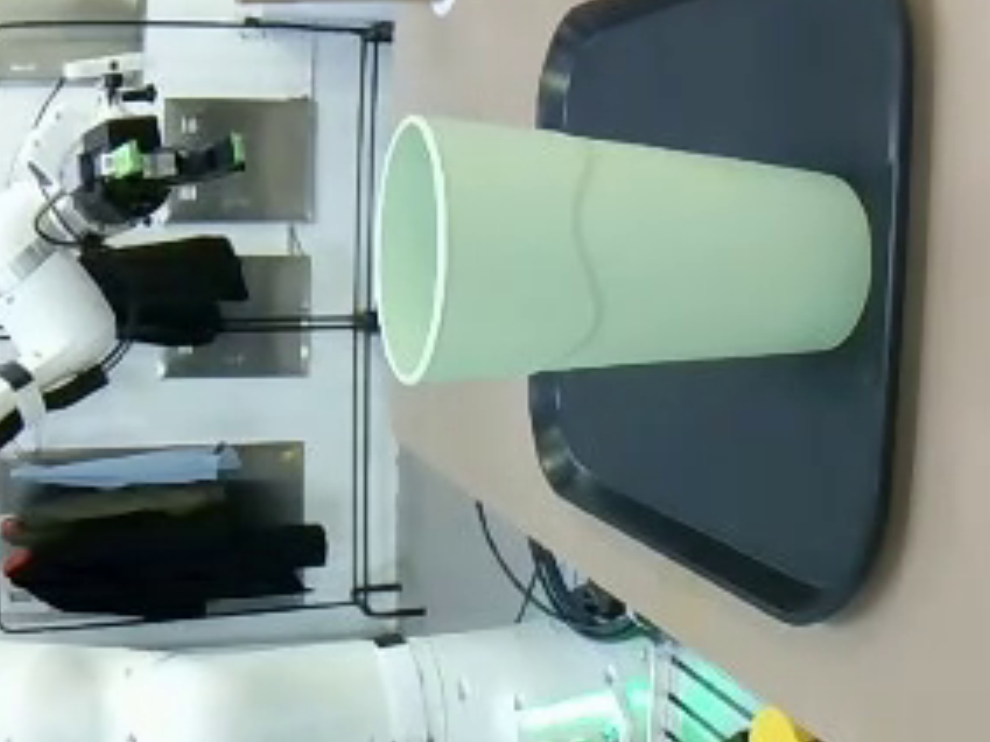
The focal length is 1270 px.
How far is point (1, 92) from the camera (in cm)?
368.9
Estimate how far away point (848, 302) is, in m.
0.435
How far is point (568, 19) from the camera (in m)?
0.640
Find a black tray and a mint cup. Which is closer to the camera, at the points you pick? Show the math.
Black tray: pixel (767, 47), depth ≈ 48.3 cm
Mint cup: pixel (536, 253), depth ≈ 37.4 cm
Comparison: 37.4 < 48.3
Answer: mint cup
